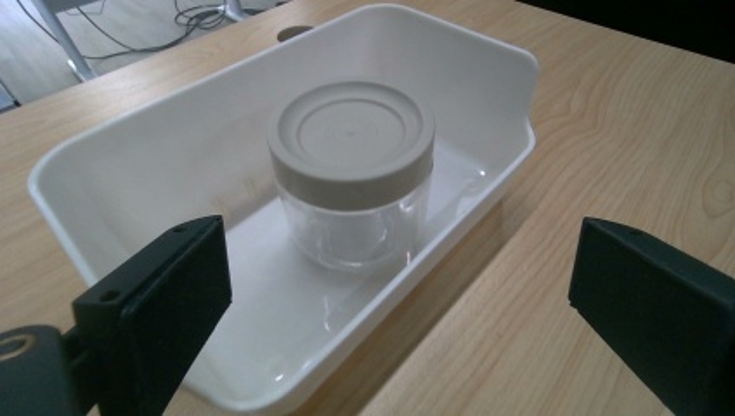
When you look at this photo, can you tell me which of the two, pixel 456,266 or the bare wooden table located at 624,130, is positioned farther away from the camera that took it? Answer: The bare wooden table located at 624,130 is further away.
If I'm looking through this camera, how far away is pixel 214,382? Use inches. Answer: Somewhere near 7.3 inches.
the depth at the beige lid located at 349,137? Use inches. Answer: The beige lid located at 349,137 sits about 6.9 inches away.
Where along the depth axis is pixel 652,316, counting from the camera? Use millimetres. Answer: It's about 71 millimetres away.
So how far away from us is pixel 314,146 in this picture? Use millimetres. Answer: It's roughly 173 millimetres from the lens.
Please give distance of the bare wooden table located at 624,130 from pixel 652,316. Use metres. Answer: 0.299 metres or so.
